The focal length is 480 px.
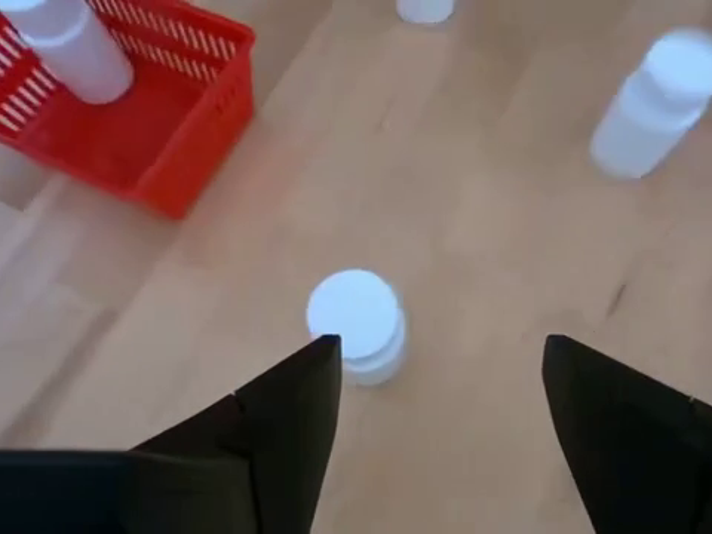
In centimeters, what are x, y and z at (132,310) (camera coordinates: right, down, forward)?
(-11.8, 2.3, 26.2)

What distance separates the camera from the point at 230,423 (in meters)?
0.065

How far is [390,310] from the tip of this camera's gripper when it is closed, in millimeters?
65

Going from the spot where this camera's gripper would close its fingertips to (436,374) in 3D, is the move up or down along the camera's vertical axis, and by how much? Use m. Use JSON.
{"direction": "down", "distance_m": 0.033}

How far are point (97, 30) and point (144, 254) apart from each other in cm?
12.9

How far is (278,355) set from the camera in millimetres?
247

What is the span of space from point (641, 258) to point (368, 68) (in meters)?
0.197

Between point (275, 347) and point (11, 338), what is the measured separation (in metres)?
0.142

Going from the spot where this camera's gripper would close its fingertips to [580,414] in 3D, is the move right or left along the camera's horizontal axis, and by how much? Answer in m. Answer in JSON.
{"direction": "right", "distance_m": 0.023}

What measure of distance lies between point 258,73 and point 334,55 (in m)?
0.050

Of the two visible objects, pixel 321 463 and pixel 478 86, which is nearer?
pixel 321 463

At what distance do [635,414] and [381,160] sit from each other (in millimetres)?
231

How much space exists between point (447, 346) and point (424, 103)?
0.492 ft

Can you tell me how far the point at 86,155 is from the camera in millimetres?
300

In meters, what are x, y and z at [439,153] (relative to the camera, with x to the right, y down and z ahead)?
(0.049, -0.066, 0.279)

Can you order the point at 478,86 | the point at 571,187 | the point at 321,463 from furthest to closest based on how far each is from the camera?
the point at 478,86
the point at 571,187
the point at 321,463

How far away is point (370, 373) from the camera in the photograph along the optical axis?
0.657ft

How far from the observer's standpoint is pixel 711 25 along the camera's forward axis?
29.5 cm

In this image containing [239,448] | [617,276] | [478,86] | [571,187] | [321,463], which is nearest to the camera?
[239,448]

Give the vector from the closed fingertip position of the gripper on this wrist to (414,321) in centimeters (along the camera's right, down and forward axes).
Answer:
(1.4, 0.8, 13.8)

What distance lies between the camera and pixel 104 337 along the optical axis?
0.258m

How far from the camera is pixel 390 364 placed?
0.206 m

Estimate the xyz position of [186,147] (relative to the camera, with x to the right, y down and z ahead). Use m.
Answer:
(-0.087, -0.061, 0.252)

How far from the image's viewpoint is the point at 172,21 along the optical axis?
0.269 meters

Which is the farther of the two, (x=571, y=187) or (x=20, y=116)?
(x=20, y=116)

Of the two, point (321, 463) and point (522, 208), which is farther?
point (522, 208)

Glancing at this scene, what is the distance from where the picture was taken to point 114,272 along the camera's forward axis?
0.890 ft
